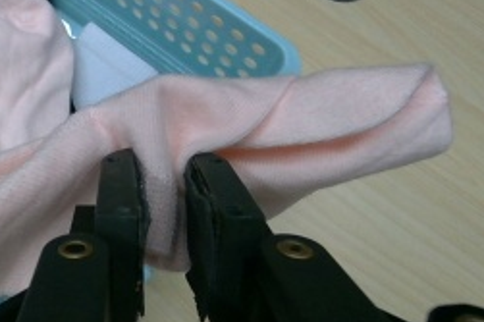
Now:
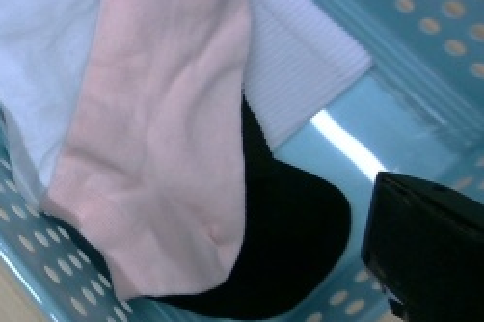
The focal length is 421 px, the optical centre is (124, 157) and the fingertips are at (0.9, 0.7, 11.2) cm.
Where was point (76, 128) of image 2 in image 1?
out of view
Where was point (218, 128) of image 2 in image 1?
[51, 127]
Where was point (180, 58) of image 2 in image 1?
[21, 85]
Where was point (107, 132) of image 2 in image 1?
out of view
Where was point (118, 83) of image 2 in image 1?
out of view
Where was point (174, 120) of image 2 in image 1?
[19, 125]
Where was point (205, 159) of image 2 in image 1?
[39, 145]
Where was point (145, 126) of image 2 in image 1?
out of view
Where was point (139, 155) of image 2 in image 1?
out of view
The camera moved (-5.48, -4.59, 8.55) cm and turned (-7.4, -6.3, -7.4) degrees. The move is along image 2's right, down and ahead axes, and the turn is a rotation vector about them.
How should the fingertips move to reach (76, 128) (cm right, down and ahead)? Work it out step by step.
Same point in image 1: out of view, so can't triangulate
Depth: about 17.9 cm
Right of the camera = (x - centre x) * depth / focal length = (76 - 124) * 17.9 / 421 = -2.0 cm
Down from the camera = (y - centre y) * depth / focal length = (128 - 157) * 17.9 / 421 = -1.2 cm
Offset = (right, down, depth) - fingertips = (-2.0, -1.2, 17.9) - (0.9, 0.7, 11.2) = (-2.9, -1.9, 6.7) cm
Between the fingers? no
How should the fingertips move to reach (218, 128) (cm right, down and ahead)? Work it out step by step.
Same point in image 1: (51, 127)
Lens distortion: small
Corrected for the turn = (51, 127) rotated by (7.4, 6.3, 7.4) degrees = (105, 66)
Parallax in x = 105 - 218 = -113 px
Pixels from centre = 105 - 124 = -19 px
Depth = (focal length * move right - pixels from centre * move ahead) / parallax = (421 * (-5.48) - (-19) * 8.55) / (-113) = (-2307.08 - (-162.45)) / (-113) = -2144.63 / (-113) = 19.0 cm
Right of the camera = (x - centre x) * depth / focal length = (218 - 124) * 19.0 / 421 = 4.2 cm
Down from the camera = (y - centre y) * depth / focal length = (128 - 157) * 19.0 / 421 = -1.3 cm
Offset = (right, down, depth) - fingertips = (4.2, -1.3, 19.0) - (0.9, 0.7, 11.2) = (3.3, -2.0, 7.8) cm
Between the fingers? no
